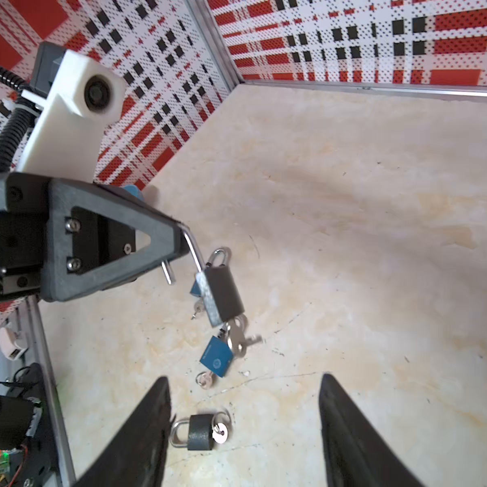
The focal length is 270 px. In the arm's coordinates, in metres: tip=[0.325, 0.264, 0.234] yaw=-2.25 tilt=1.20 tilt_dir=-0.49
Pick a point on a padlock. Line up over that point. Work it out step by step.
Padlock: pixel (223, 251)
Where the gripper would land: (340, 445)
Gap right in the image ≈ -0.124 m
Gap up in the image ≈ 0.241 m
Image right, in the arm's axes = (cos(yaw), sin(yaw)) = (cos(-2.25), sin(-2.25)) = (-0.628, -0.778)
Image up, in the arm's axes = (-sin(yaw), cos(yaw)) = (0.778, -0.628)
Move = gap right * image right + gap up * image up = -0.124 * (-0.628, -0.778) + 0.241 * (0.778, -0.628) = (0.265, -0.055) m
Goal = tip + move = (0.325, 0.264) + (0.265, -0.055) = (0.590, 0.209) m
Length of the move = sqrt(0.265^2 + (-0.055)^2) = 0.271 m
Lined up to begin with (within 0.02 m)? 0.271 >= 0.02, so no
